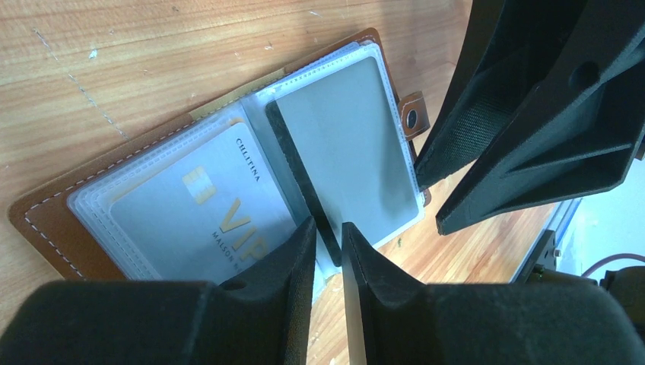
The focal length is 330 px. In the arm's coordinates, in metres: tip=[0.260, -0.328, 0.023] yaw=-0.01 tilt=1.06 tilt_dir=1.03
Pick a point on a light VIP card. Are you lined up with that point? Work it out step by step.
Light VIP card: at (202, 218)
Going straight down, the gripper lands at: (323, 226)
Offset right in the image ≈ -0.056 m
Offset up in the image ≈ 0.006 m
Image right, in the arm's axes = (cos(yaw), sin(yaw)) = (cos(-0.01), sin(-0.01)) = (1.000, -0.010)
Image up, in the arm's axes = (-sin(yaw), cos(yaw)) = (0.010, 1.000)
Move = offset right × image right + offset up × image up = -0.056 × (1.000, -0.010) + 0.006 × (0.010, 1.000) = (-0.056, 0.007) m
Goal = tip + move = (0.260, -0.328) + (-0.056, 0.007) = (0.204, -0.321) m
Distance to move = √((-0.056)² + 0.007²) = 0.056 m
Lined up (within 0.02 m)? 0.056 ≥ 0.02, so no
